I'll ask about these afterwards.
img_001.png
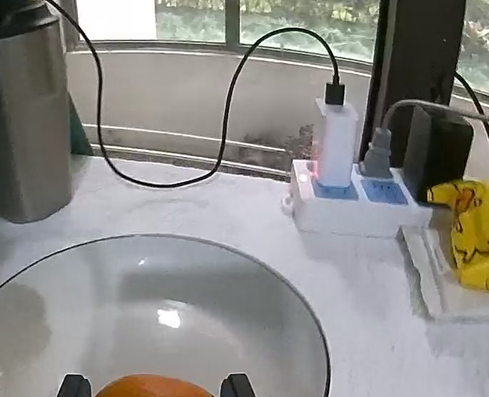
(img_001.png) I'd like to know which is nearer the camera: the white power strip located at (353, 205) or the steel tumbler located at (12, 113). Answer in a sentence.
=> Pretty sure it's the steel tumbler.
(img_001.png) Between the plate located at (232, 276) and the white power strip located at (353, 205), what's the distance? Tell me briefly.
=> ~123 millimetres
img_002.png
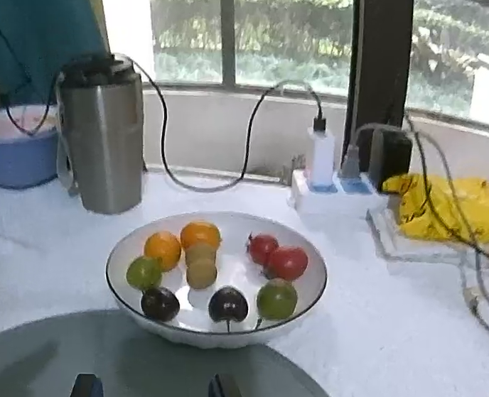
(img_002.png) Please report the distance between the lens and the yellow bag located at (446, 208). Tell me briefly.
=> Roughly 406 millimetres.
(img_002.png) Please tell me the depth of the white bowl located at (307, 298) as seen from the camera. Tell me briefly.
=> Looks like 332 millimetres.
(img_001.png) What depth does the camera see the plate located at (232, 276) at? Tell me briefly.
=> About 246 millimetres.
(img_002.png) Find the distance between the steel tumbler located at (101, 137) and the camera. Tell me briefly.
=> 436 millimetres, roughly.
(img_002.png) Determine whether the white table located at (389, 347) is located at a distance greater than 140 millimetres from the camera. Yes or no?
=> Yes.
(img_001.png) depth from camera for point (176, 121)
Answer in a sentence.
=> The camera is 1977 millimetres from point (176, 121).
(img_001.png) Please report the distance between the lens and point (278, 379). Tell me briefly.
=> 199 millimetres.
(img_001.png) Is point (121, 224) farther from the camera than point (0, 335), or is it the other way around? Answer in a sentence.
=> Point (121, 224) is more distant.
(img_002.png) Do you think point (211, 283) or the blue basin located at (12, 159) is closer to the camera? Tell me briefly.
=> Going with point (211, 283).
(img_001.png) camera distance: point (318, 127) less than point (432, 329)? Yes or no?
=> No.
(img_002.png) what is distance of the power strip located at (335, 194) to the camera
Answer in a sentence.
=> Its depth is about 494 millimetres.
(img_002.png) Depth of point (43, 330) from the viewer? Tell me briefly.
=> Somewhere near 302 millimetres.
